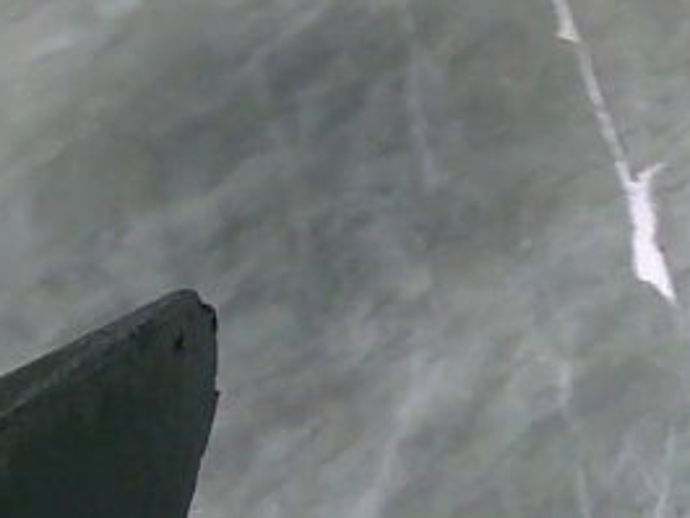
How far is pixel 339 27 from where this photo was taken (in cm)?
23.1

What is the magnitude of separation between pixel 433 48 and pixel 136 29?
58mm

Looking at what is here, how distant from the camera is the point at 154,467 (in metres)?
0.136

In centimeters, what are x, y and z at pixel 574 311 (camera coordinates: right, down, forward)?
(5.1, 1.2, 24.9)

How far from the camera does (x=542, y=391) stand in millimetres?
250

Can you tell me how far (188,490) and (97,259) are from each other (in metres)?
0.088

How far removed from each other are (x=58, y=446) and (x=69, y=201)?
0.117m

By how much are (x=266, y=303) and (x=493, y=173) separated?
54mm

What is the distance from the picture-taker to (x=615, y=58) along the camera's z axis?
0.245 m

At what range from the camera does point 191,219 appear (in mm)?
229

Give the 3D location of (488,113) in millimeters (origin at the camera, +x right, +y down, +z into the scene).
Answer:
(31, -31, 240)

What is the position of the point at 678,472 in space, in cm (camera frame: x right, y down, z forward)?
(7.8, 5.1, 25.9)

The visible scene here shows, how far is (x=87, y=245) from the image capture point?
0.226 m

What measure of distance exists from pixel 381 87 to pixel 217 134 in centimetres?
3.4

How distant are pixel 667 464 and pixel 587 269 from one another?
0.052 m

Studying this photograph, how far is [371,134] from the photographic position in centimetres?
23.5

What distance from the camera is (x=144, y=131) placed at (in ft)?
0.739

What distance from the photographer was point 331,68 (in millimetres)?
232
